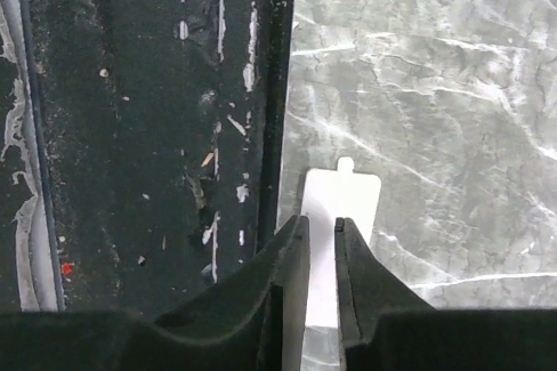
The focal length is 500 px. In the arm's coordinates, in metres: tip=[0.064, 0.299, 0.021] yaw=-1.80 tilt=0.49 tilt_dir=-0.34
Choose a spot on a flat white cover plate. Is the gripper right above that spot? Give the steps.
Flat white cover plate: pixel (342, 191)
Going straight down, the gripper lands at: (318, 203)
Error right in the image ≈ 0.008 m
Error up in the image ≈ 0.004 m
Image right, in the arm's axes = (cos(yaw), sin(yaw)) = (cos(-1.80), sin(-1.80)) = (-0.227, -0.974)
Image up, in the arm's axes = (-sin(yaw), cos(yaw)) = (0.974, -0.227)
Move = error right × image right + error up × image up = 0.008 × (-0.227, -0.974) + 0.004 × (0.974, -0.227) = (0.002, -0.009) m
Target = tip + move = (0.064, 0.299) + (0.002, -0.009) = (0.066, 0.290) m
Length of the move = √(0.002² + (-0.009)²) = 0.009 m
Lined up (within 0.02 m)? 0.009 < 0.02, so yes
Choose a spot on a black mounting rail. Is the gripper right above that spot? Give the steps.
Black mounting rail: pixel (131, 97)
Going straight down, the gripper lands at: (318, 203)
Error right in the image ≈ -0.053 m
Error up in the image ≈ 0.037 m
Image right, in the arm's axes = (cos(yaw), sin(yaw)) = (cos(-1.80), sin(-1.80)) = (-0.227, -0.974)
Image up, in the arm's axes = (-sin(yaw), cos(yaw)) = (0.974, -0.227)
Move = error right × image right + error up × image up = -0.053 × (-0.227, -0.974) + 0.037 × (0.974, -0.227) = (0.048, 0.043) m
Target = tip + move = (0.064, 0.299) + (0.048, 0.043) = (0.112, 0.342) m
Length of the move = √(0.048² + 0.043²) = 0.064 m
Lined up (within 0.02 m)? 0.064 ≥ 0.02, so no
